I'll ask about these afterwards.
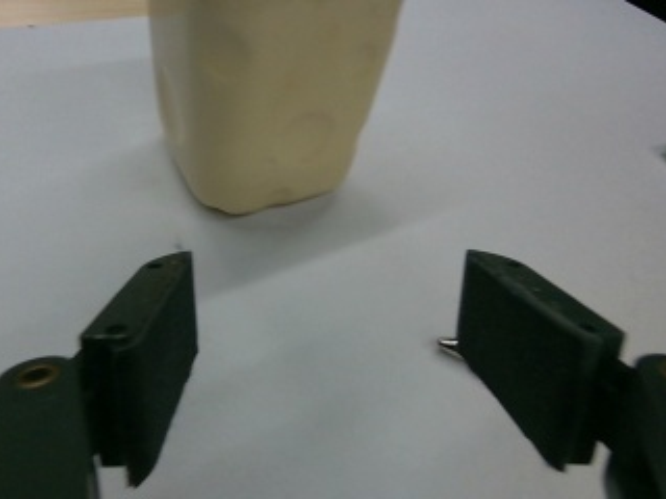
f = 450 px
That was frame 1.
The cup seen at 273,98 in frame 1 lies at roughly 17 cm from the camera.
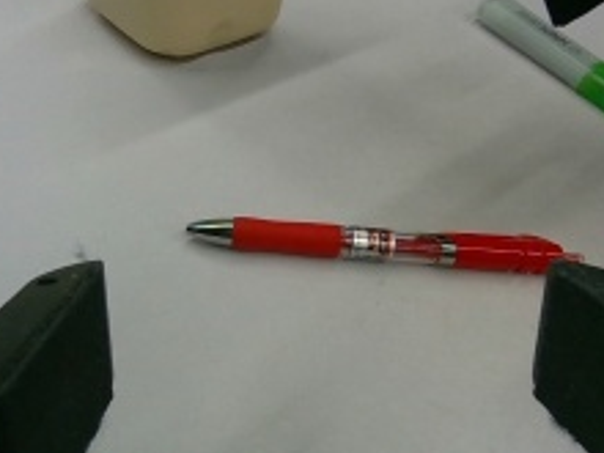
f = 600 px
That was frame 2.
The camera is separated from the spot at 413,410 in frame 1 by 17 cm.
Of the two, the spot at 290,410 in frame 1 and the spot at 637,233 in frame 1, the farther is the spot at 637,233 in frame 1.
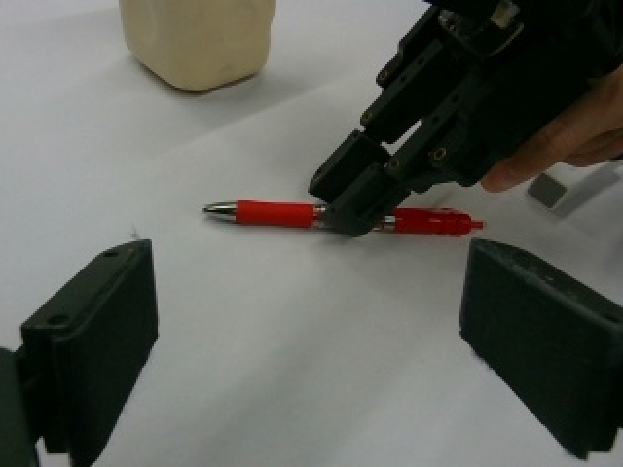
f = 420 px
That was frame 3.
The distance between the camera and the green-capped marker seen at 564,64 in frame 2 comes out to 34 cm.
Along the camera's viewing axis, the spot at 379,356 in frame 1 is 18 cm out.
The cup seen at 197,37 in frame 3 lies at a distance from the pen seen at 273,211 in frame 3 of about 12 cm.
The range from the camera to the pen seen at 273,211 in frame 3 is 21 cm.
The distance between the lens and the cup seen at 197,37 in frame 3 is 25 cm.
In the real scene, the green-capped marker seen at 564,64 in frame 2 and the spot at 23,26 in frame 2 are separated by 28 cm, point to point.
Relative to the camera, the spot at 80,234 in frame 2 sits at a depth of 20 cm.
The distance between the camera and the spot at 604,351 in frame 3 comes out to 7 cm.
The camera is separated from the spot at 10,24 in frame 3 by 30 cm.
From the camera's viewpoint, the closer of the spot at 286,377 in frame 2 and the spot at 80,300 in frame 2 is the spot at 80,300 in frame 2.
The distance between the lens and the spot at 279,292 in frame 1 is 19 cm.
